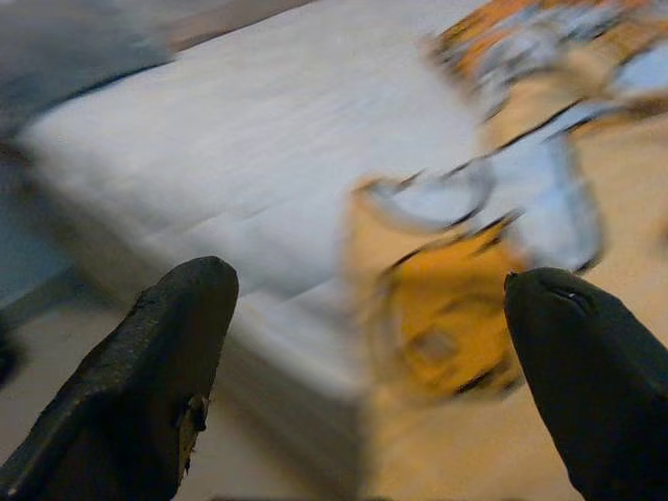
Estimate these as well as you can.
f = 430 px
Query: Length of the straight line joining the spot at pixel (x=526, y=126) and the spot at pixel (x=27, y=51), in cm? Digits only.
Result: 101
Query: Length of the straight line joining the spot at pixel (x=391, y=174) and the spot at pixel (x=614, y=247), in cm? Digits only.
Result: 24
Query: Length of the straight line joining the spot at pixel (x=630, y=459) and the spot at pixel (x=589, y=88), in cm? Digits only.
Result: 47
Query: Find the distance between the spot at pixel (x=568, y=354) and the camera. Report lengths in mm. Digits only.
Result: 76
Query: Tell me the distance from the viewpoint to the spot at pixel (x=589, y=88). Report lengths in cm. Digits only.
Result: 43
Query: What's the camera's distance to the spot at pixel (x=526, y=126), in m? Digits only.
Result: 0.42
